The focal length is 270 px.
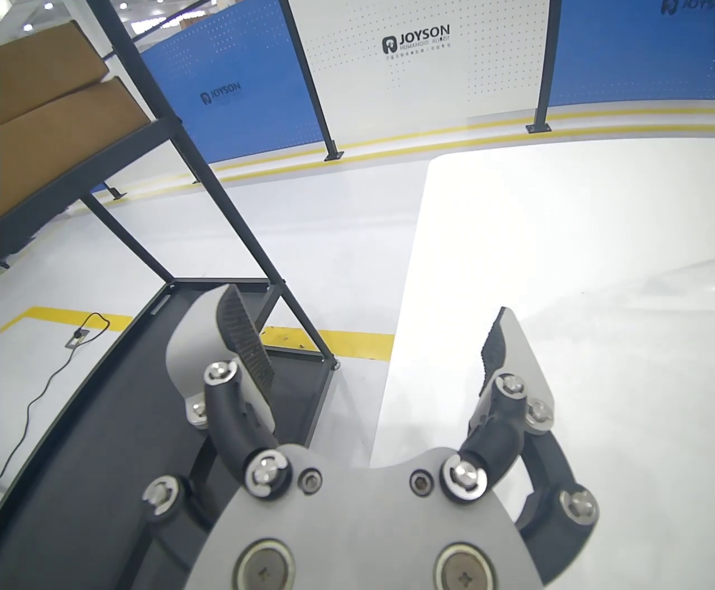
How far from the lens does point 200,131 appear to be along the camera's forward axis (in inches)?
80.95

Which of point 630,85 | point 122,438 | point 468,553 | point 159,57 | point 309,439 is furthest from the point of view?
point 159,57

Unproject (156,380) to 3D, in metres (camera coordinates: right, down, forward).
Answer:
(-0.432, 0.179, 0.537)

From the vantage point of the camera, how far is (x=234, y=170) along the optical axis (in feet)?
7.808

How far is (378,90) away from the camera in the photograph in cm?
173.0

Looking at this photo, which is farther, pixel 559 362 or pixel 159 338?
pixel 159 338

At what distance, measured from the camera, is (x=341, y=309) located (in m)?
1.094

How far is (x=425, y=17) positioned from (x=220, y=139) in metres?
1.681

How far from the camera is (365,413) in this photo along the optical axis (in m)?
0.799

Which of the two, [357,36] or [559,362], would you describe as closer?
[559,362]

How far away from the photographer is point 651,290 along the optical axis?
0.182 metres

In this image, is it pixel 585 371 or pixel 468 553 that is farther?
pixel 585 371

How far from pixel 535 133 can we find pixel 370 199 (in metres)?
1.161

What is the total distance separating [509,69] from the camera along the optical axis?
1.521 m

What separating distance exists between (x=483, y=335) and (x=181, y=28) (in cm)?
253.5

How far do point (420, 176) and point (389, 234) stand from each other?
57.2 cm

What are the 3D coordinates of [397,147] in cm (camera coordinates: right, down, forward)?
(24.6, -108.5, 193.8)

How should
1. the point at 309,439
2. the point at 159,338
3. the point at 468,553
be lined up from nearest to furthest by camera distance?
1. the point at 468,553
2. the point at 159,338
3. the point at 309,439

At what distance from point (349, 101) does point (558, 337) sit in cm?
213.8

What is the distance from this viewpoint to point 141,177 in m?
2.616

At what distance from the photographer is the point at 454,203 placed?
31.3cm

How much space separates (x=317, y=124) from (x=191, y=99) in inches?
37.38

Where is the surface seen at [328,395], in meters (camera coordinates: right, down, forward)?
(-0.112, 0.326, 0.857)
